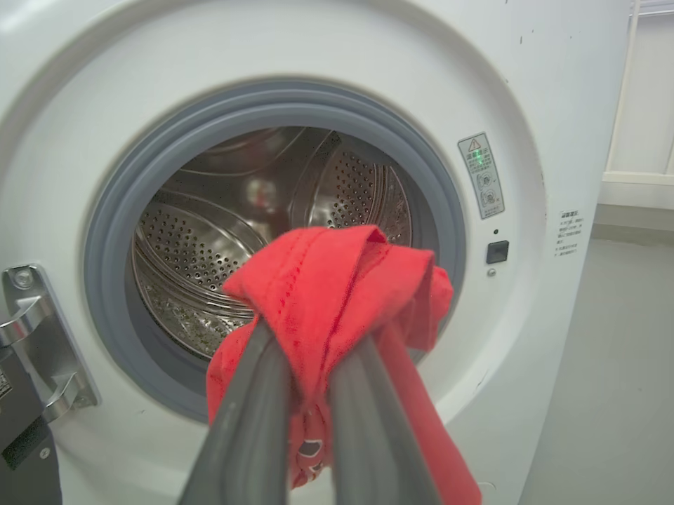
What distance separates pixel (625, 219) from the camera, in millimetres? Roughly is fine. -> About 1452 mm
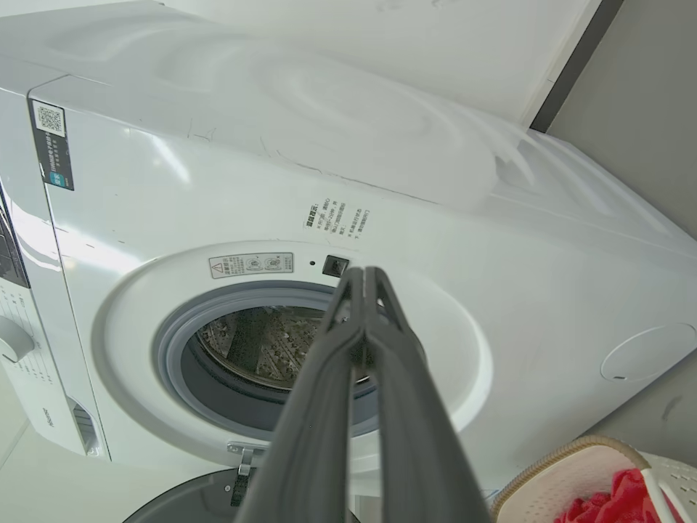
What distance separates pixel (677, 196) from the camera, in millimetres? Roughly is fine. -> About 499 mm
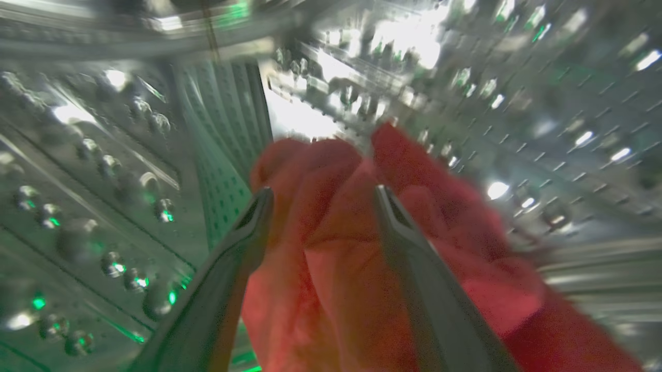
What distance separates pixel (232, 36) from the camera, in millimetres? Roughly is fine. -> About 232 mm
